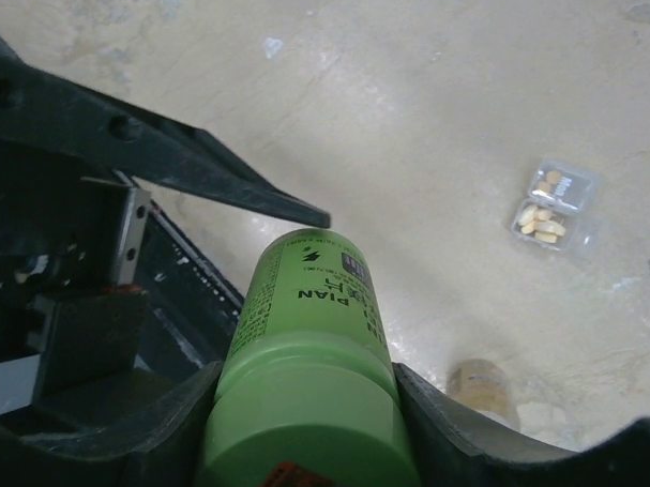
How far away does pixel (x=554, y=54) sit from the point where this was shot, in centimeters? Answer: I'd estimate 34.1 cm.
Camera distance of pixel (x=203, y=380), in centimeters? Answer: It's about 11.1 cm away.
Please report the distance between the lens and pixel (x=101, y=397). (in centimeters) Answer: 18.1 cm from the camera.
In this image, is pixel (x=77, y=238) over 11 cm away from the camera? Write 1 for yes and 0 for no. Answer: 1
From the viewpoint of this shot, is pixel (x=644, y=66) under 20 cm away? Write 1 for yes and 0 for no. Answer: 0
